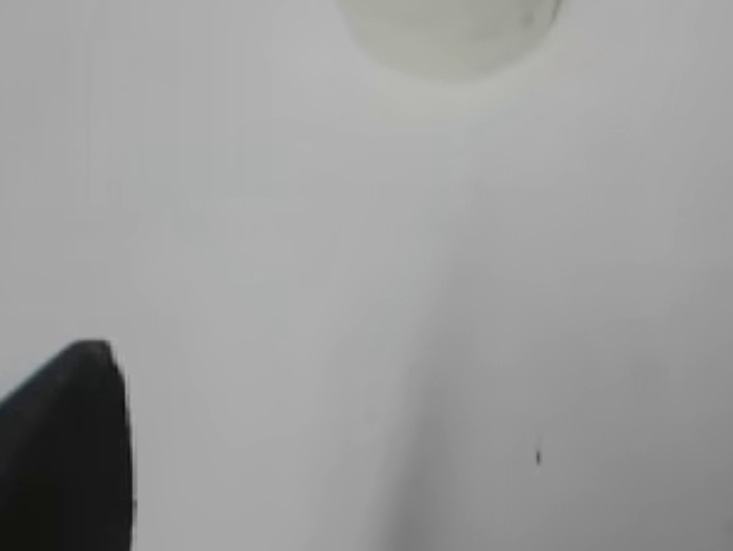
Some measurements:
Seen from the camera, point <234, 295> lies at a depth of 27 cm.
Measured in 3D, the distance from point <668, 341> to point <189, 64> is 14 cm.
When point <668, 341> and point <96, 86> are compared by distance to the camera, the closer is point <668, 341>.
